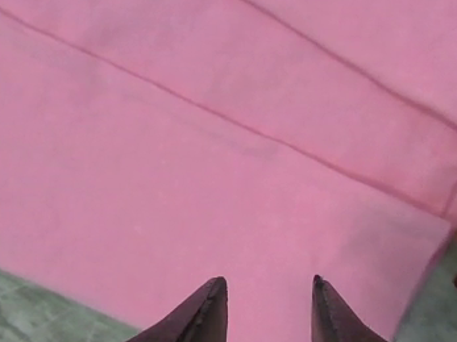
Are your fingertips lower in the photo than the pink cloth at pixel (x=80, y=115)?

yes

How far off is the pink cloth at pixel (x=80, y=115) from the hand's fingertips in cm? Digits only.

13.1

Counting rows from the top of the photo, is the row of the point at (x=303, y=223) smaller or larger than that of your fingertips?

smaller

